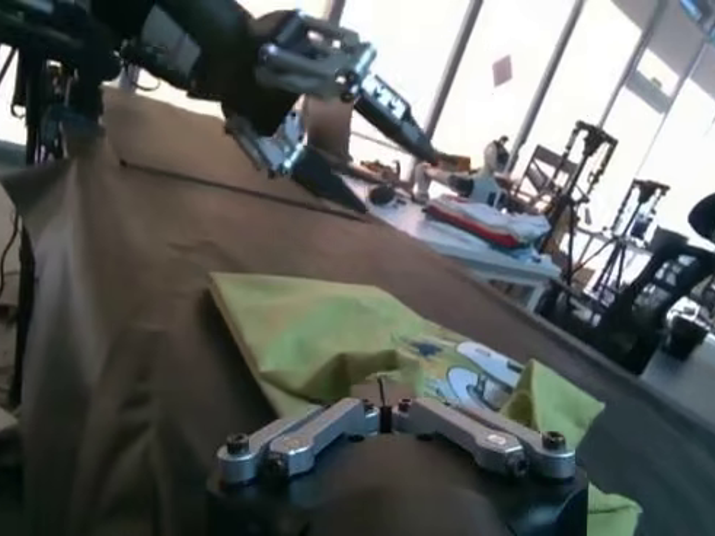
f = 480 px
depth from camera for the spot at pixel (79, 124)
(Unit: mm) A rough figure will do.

About 880 mm.

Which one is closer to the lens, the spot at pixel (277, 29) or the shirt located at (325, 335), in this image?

The spot at pixel (277, 29).

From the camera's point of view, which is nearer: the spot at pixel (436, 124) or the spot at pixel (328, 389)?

The spot at pixel (328, 389).

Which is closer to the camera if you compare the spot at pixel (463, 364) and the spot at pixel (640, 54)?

The spot at pixel (463, 364).

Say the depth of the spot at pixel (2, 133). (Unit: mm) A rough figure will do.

About 3170 mm.

